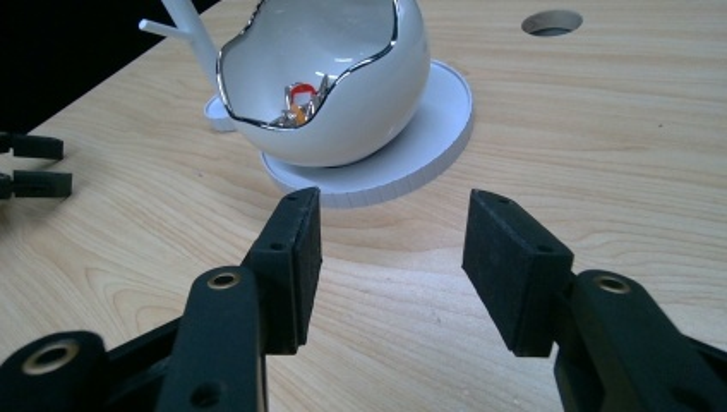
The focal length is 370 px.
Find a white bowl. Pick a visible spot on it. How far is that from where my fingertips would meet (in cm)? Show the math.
Where the fingertips would meet: at (392, 227), depth ~ 11.2 cm
White bowl: at (354, 40), depth ~ 27.4 cm
Forward = object depth - fingertip depth = 27.4 - 11.2 = 16.2 cm
Right of the fingertips ~ -1.5 cm
Down from the fingertips ~ -12.8 cm
Distance = sqrt(forward**2 + right**2 + down**2) = sqrt(16.2**2 + (-1.5)**2 + (-12.8)**2) = 20.7 cm
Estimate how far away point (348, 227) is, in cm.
23.8
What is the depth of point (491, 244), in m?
0.089
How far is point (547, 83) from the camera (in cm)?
28.1
